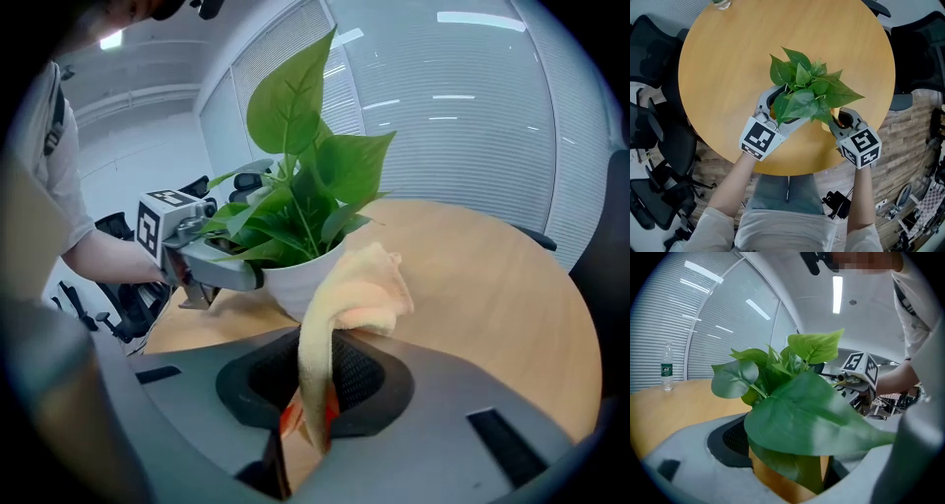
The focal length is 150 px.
**Quick one: how much further out is point column 385, row 164 than point column 409, row 205? I need it in cm. Roughly is fine. Digits only.**
18

**how far away is point column 309, row 262 from the camera in this shot
I need it in cm. Roughly is fine. Digits only.**
13

**What's the range from the camera to point column 404, row 164? I need it in cm. Roughly is fine. Digits only.**
65

**What's the camera depth reading for point column 437, row 307? I need it in cm. Roughly is fine. Digits only.**
15

**Camera-to-point column 246, row 282 range? I need it in cm. Roughly is fine. Digits only.**
12

**Range to point column 451, row 239? I need it in cm. Roughly is fine. Digits only.**
27

